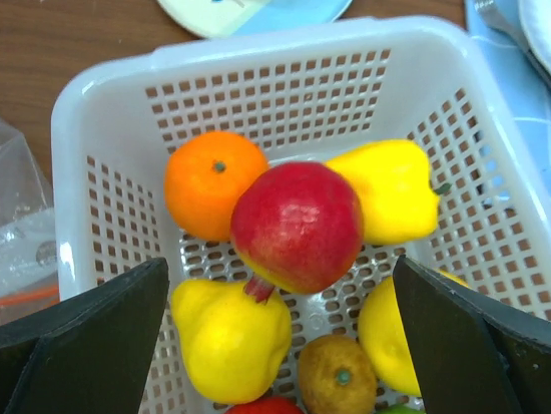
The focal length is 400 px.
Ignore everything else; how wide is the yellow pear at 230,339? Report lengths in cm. around 6.7 centimeters
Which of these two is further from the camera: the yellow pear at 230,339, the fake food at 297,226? the yellow pear
